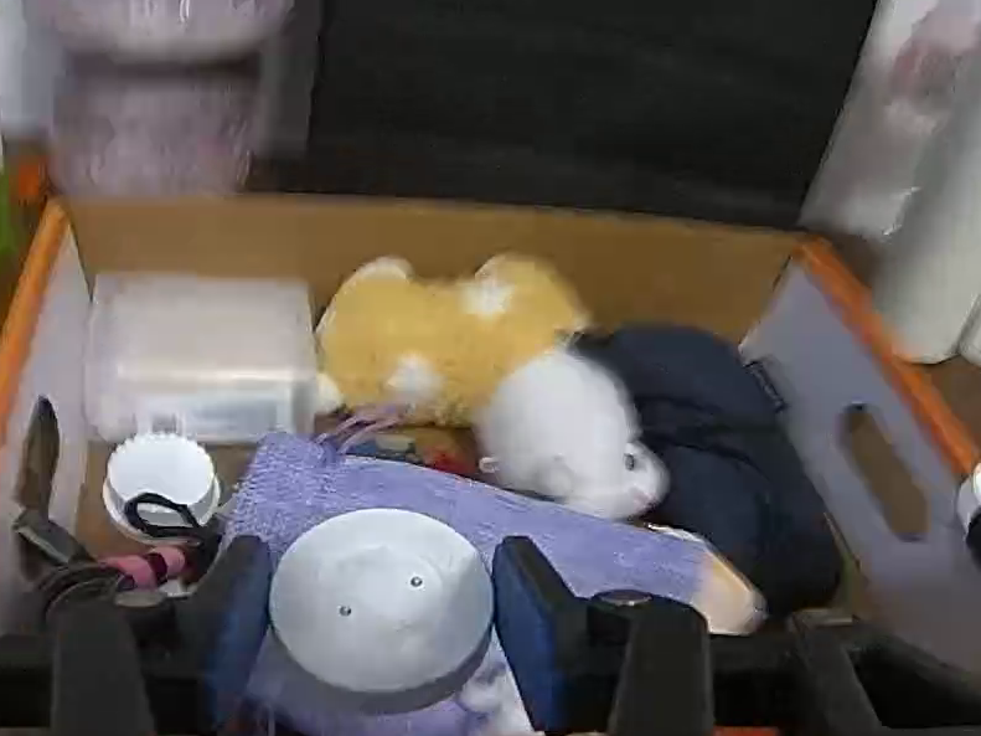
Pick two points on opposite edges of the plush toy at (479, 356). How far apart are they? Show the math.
True size ≈ 11.9 cm
Edges: (335, 295), (635, 422)
Size in the image = sqrt((635 - 335)^2 + (422 - 295)^2) = 326 px
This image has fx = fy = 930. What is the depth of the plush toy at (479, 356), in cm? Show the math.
Distance = focal length * true size / size in the image = 930 * 11.9 / 326 = 33.9 cm
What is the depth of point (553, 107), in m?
0.414
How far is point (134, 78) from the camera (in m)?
0.399
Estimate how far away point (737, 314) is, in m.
0.410
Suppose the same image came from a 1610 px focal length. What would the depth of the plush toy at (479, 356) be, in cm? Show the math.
Distance = focal length * true size / size in the image = 1610 * 11.9 / 326 = 58.8 cm
